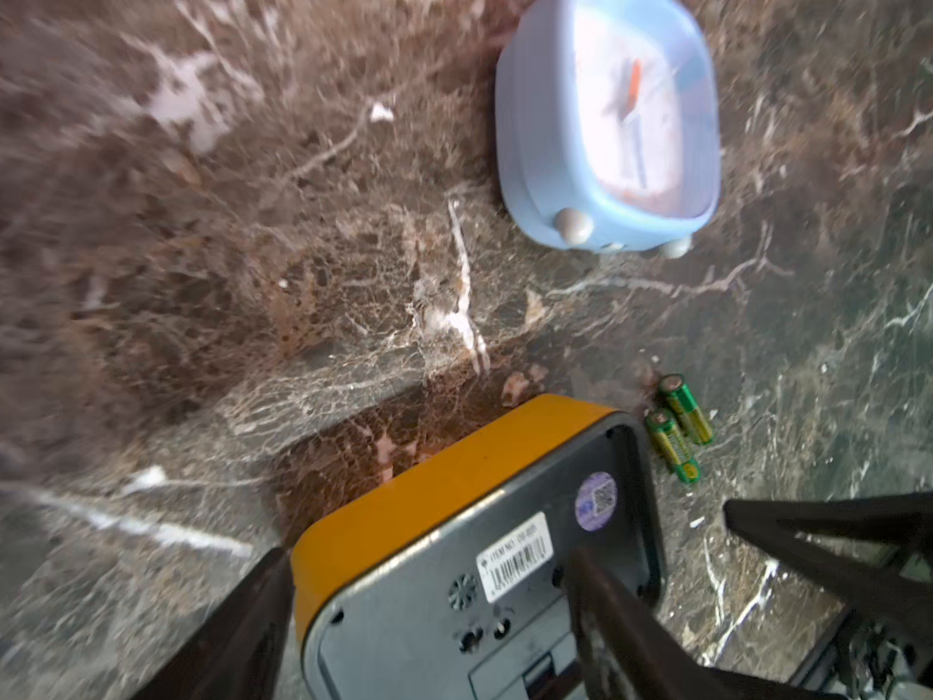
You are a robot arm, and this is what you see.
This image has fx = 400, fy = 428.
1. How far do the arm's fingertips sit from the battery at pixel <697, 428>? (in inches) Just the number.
8.3
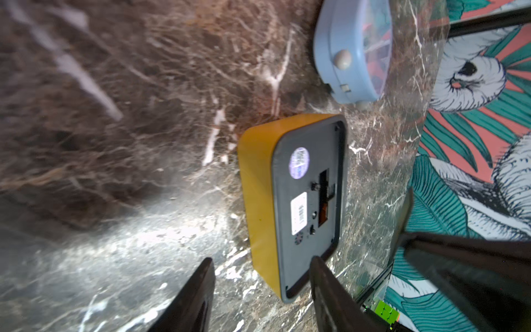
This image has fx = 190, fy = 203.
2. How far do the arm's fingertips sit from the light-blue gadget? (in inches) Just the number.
6.3
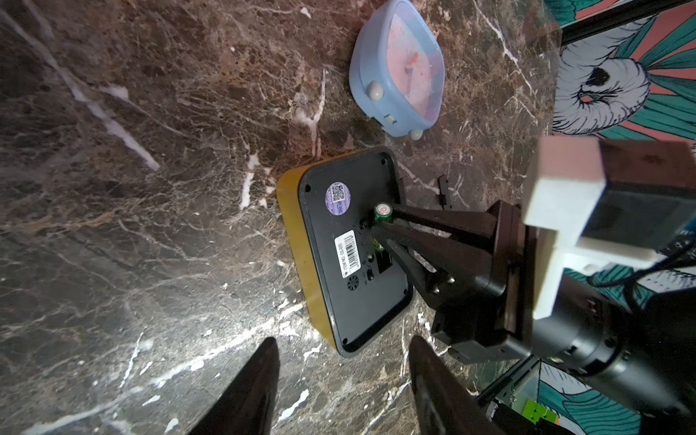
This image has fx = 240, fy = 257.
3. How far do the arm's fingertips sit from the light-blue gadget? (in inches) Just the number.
8.3
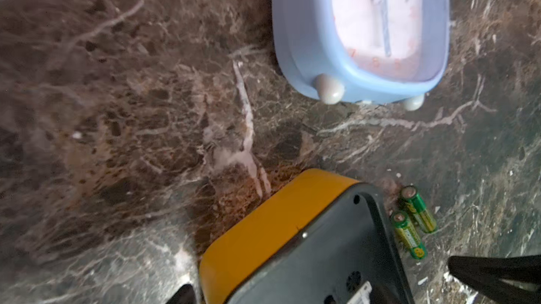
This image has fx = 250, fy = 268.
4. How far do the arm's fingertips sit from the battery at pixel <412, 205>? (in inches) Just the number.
5.9
